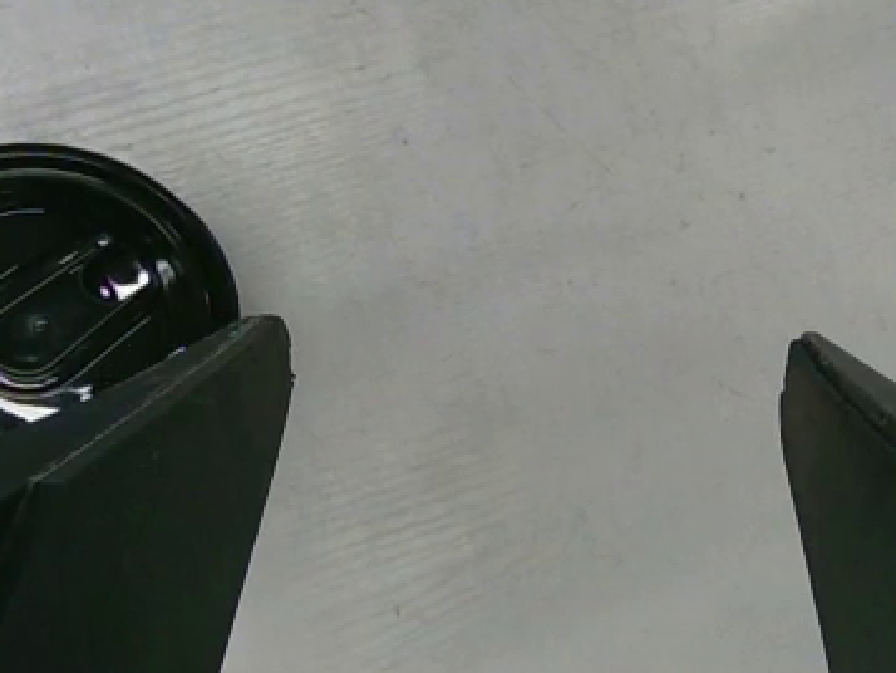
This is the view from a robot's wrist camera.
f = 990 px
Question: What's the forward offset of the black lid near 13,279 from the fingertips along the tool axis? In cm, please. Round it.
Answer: approx. 6 cm

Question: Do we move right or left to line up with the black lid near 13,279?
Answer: left

